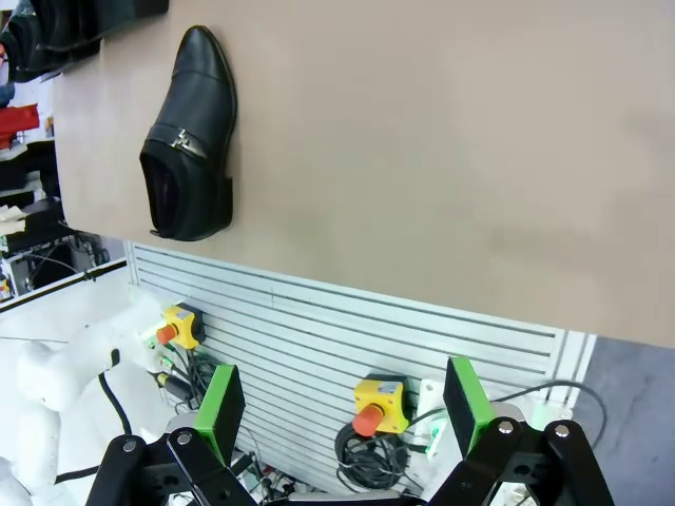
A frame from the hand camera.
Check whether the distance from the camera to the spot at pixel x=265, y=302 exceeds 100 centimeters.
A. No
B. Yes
A

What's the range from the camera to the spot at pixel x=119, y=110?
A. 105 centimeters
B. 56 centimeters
B

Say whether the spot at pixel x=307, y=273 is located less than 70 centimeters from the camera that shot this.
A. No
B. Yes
B

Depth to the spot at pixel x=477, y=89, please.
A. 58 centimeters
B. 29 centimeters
B

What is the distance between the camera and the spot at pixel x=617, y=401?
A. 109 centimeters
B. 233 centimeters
A

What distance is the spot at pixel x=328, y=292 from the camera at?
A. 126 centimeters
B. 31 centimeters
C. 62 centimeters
C

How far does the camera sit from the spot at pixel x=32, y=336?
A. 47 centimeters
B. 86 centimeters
B

